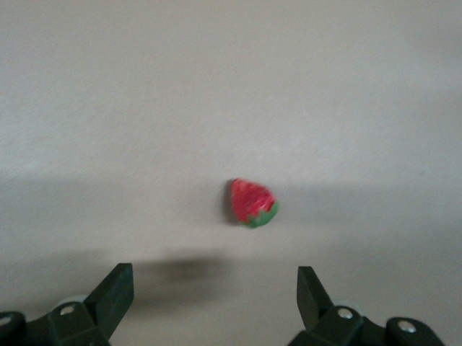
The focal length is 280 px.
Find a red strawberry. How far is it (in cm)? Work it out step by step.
Pixel: (254, 203)
Edges: (231, 196), (275, 213)
Apparent size = √((275 - 231)² + (213 - 196)²) = 47 px
True size ≈ 3.2 cm
Distance = focal length · true size / apparent size = 280 · 3.2 / 47 = 19.1 cm
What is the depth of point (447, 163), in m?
0.252
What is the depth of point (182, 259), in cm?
19.7
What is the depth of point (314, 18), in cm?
22.0
